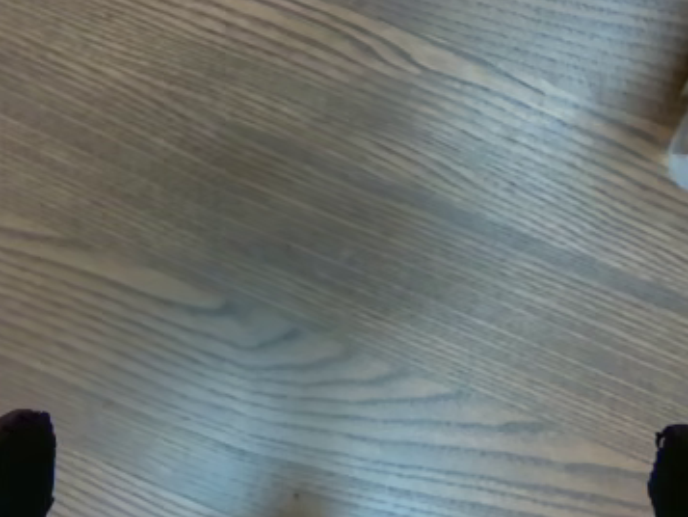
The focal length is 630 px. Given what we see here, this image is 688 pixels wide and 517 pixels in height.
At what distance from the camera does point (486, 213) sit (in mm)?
315

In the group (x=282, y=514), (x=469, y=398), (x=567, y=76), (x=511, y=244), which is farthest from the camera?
(x=282, y=514)

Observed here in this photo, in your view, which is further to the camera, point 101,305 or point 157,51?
point 101,305

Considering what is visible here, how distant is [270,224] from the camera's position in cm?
32.5

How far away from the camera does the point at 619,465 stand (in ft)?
1.116

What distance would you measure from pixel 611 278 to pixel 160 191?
0.236m

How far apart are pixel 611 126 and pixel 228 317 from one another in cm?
21.9

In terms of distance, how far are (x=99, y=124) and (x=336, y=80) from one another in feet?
0.409

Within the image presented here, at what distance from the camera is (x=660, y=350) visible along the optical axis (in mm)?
324

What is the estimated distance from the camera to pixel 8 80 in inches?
12.55

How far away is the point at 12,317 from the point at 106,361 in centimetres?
5.8

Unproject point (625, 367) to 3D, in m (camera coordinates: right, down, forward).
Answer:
(0.147, 0.057, 0.328)

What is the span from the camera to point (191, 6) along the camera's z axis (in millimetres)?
303

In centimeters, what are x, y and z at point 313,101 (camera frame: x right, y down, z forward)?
(-1.5, -7.9, 30.9)

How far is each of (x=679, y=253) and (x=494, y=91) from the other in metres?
0.124

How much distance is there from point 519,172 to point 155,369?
221mm

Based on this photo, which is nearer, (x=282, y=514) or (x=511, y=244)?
(x=511, y=244)

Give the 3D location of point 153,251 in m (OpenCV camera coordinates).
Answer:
(-0.101, -0.004, 0.333)

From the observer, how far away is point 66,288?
342mm

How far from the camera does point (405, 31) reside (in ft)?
0.979

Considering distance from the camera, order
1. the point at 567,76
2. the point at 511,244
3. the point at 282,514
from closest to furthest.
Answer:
the point at 567,76
the point at 511,244
the point at 282,514

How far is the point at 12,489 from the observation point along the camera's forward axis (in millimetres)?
87

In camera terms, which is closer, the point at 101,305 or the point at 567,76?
the point at 567,76
